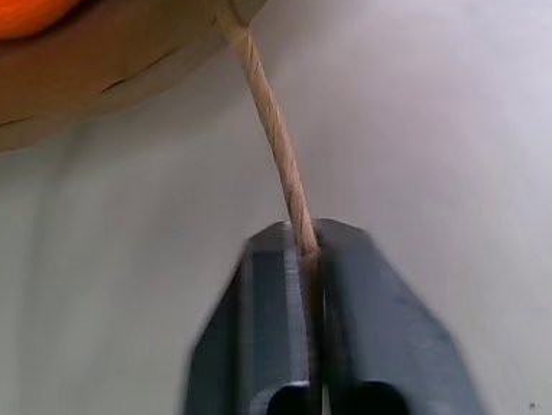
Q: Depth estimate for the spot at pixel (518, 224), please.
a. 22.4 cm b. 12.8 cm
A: b
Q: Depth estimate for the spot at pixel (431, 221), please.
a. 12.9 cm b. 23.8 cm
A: a
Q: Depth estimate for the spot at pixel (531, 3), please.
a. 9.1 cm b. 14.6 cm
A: b
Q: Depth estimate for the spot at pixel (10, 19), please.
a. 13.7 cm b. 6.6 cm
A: a
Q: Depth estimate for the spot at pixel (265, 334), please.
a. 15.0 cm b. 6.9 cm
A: b
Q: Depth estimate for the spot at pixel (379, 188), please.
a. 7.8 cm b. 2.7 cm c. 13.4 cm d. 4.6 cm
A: c
